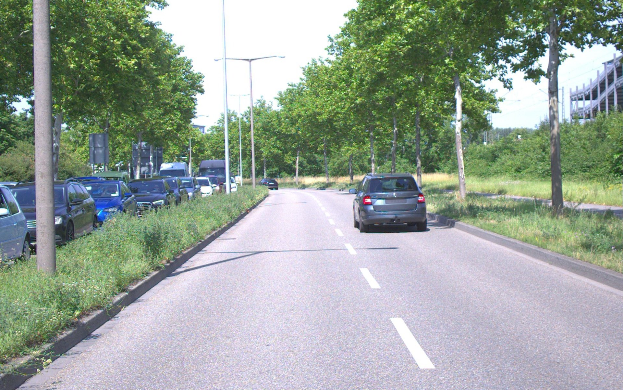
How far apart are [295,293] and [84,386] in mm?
5836

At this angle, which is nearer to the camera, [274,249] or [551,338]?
[551,338]

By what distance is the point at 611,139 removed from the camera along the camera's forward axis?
6379cm

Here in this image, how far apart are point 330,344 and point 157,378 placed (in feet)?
6.50

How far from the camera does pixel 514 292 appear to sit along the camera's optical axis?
13.4 meters

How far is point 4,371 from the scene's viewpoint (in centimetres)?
764

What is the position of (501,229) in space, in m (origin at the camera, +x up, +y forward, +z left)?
(-0.80, 23.43, -4.04)

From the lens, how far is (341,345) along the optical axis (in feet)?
31.4

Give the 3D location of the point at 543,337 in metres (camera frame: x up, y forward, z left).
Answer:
(-1.31, 10.02, -2.11)

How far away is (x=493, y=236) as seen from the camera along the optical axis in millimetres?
23519

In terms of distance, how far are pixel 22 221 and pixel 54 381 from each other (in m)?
9.86

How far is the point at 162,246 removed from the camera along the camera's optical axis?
1661 centimetres

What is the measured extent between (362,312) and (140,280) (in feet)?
10.8

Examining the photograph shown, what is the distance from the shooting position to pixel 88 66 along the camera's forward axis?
5069 cm

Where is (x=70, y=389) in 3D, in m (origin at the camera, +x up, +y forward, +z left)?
(-1.39, 7.82, 1.68)

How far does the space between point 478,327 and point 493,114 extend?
47792 millimetres

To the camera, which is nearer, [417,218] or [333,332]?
[333,332]

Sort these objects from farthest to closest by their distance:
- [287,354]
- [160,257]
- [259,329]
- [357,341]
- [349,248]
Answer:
[349,248]
[160,257]
[259,329]
[357,341]
[287,354]

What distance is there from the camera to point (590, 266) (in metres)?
15.8

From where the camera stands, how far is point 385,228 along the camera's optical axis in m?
27.4

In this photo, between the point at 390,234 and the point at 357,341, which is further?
the point at 390,234

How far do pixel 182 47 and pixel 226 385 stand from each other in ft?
214

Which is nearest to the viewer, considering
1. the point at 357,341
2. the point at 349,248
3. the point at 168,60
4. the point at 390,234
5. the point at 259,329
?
the point at 357,341
